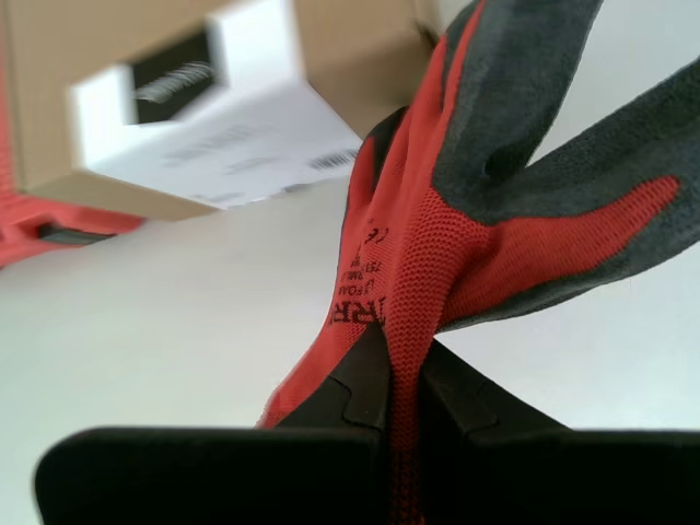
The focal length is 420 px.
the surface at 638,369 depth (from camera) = 0.223 meters
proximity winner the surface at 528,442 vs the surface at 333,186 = the surface at 528,442
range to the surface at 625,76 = 0.227 meters
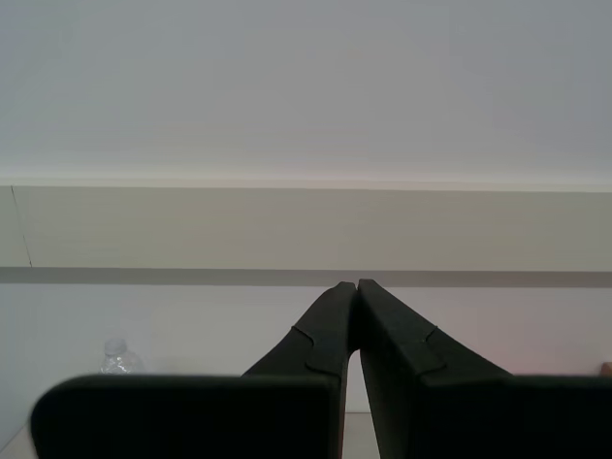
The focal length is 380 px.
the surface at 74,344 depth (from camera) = 0.565 meters
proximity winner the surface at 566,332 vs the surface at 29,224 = the surface at 29,224
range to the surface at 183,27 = 0.408 meters
